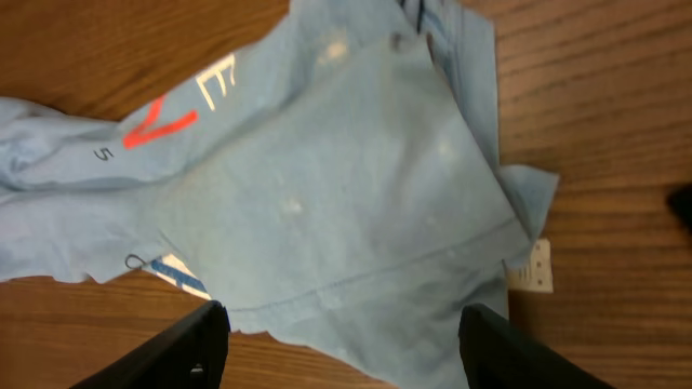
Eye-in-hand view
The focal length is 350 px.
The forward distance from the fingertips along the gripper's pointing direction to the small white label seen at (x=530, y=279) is 7 cm.
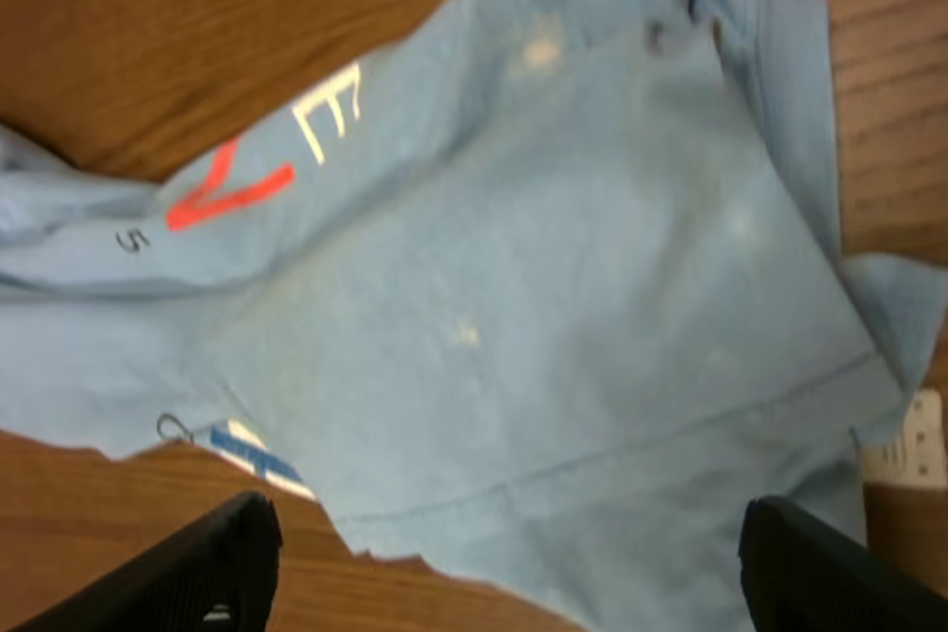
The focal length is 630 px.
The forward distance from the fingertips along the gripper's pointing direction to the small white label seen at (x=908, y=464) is 7 cm.
